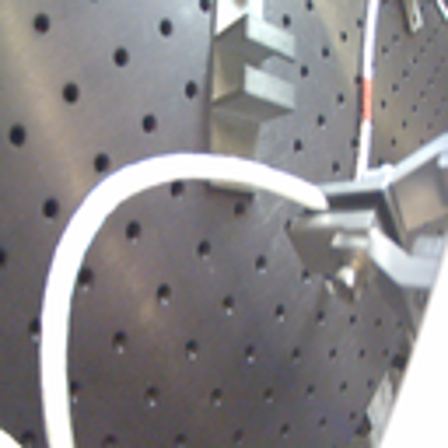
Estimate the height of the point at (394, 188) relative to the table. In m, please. 0.084 m
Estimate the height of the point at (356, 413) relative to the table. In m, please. 0.000 m
